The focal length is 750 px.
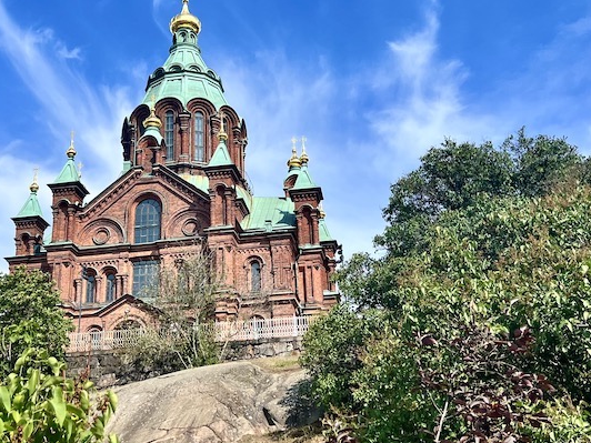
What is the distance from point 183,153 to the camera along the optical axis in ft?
156

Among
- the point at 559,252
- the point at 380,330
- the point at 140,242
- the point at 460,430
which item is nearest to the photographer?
the point at 460,430

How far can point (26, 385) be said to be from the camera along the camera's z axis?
4344 mm

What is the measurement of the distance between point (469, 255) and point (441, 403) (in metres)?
8.67

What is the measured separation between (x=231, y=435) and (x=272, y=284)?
1774cm

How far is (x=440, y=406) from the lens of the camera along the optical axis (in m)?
9.17

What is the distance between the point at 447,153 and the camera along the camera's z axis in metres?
43.2

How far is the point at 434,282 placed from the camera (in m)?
14.7

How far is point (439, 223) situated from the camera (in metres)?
33.2

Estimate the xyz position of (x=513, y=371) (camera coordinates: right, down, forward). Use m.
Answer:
(2.40, 1.64, 8.71)

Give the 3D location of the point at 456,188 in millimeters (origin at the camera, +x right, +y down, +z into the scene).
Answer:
(9061, -1952, 43481)

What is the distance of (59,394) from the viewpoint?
4.19 metres

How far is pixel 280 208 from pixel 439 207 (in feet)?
30.5

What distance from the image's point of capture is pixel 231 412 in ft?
81.0

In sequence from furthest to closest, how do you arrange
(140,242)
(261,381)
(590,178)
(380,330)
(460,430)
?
(140,242)
(590,178)
(261,381)
(380,330)
(460,430)

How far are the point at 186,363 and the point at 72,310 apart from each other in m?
10.5

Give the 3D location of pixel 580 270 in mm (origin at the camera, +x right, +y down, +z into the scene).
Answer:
(4139, 689, 11424)

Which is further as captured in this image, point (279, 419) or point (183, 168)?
point (183, 168)

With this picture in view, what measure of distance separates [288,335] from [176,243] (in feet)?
30.5

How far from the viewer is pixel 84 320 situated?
133 feet

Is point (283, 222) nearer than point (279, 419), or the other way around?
point (279, 419)

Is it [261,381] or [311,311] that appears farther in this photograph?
[311,311]

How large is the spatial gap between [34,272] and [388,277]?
58.4ft
